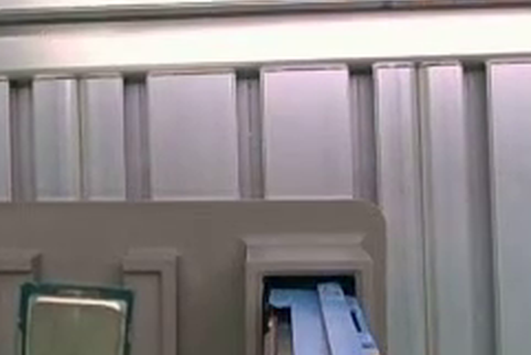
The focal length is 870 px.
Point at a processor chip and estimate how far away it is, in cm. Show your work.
Position in the image: (73, 327)
Edges: (21, 339), (127, 345)
Size in pixels = √((127 - 21)² + (345 - 339)²) = 106 px
Actual size ≈ 3.4 cm
Distance from the camera = focal length · actual size / size in pixels = 870 · 3.4 / 106 = 27.9 cm
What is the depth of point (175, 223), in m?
0.295
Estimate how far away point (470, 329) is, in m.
0.303
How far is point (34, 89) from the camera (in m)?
0.303
